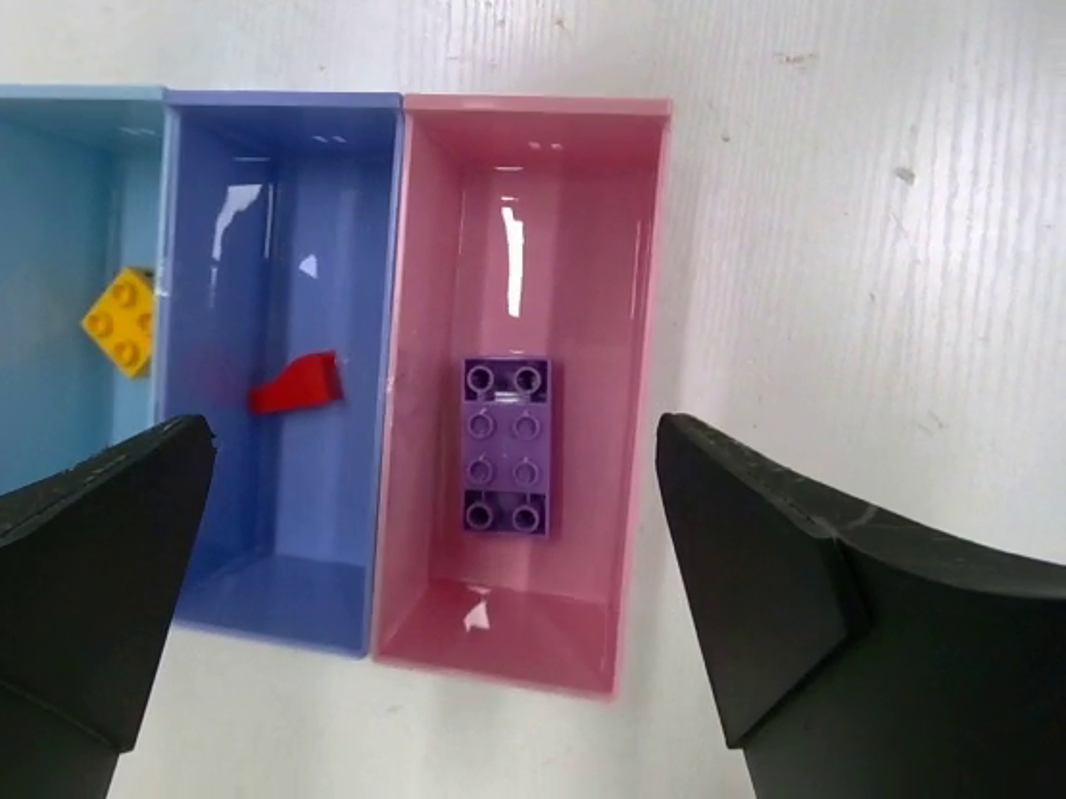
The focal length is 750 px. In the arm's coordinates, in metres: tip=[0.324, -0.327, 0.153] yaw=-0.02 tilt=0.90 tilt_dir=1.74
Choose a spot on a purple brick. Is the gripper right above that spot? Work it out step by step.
Purple brick: at (509, 387)
Where the gripper would land: (516, 393)
Offset right in the image ≈ -0.003 m
Offset up in the image ≈ 0.002 m
Image right, in the arm's axes = (cos(yaw), sin(yaw)) = (cos(-0.02), sin(-0.02)) = (1.000, -0.020)
Image up, in the arm's axes = (-sin(yaw), cos(yaw)) = (0.020, 1.000)
Move = offset right × image right + offset up × image up = -0.003 × (1.000, -0.020) + 0.002 × (0.020, 1.000) = (-0.003, 0.002) m
Target = tip + move = (0.324, -0.327) + (-0.003, 0.002) = (0.321, -0.325) m
Distance to move = √((-0.003)² + 0.002²) = 0.004 m
Lined up (within 0.02 m)? 0.004 < 0.02, so yes
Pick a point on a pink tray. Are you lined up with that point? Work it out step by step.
Pink tray: at (525, 256)
Where the gripper would land: (516, 393)
Offset right in the image ≈ 0.001 m
Offset up in the image ≈ 0.049 m
Image right, in the arm's axes = (cos(yaw), sin(yaw)) = (cos(-0.02), sin(-0.02)) = (1.000, -0.020)
Image up, in the arm's axes = (-sin(yaw), cos(yaw)) = (0.020, 1.000)
Move = offset right × image right + offset up × image up = 0.001 × (1.000, -0.020) + 0.049 × (0.020, 1.000) = (0.002, 0.049) m
Target = tip + move = (0.324, -0.327) + (0.002, 0.049) = (0.326, -0.278) m
Distance to move = √(0.002² + 0.049²) = 0.049 m
Lined up (within 0.02 m)? 0.049 ≥ 0.02, so no
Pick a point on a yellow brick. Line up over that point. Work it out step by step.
Yellow brick: at (116, 323)
Where the gripper would land: (516, 393)
Offset right in the image ≈ -0.156 m
Offset up in the image ≈ 0.027 m
Image right, in the arm's axes = (cos(yaw), sin(yaw)) = (cos(-0.02), sin(-0.02)) = (1.000, -0.020)
Image up, in the arm's axes = (-sin(yaw), cos(yaw)) = (0.020, 1.000)
Move = offset right × image right + offset up × image up = -0.156 × (1.000, -0.020) + 0.027 × (0.020, 1.000) = (-0.155, 0.030) m
Target = tip + move = (0.324, -0.327) + (-0.155, 0.030) = (0.169, -0.297) m
Distance to move = √((-0.155)² + 0.030²) = 0.158 m
Lined up already (within 0.02 m)? 0.158 ≥ 0.02, so no
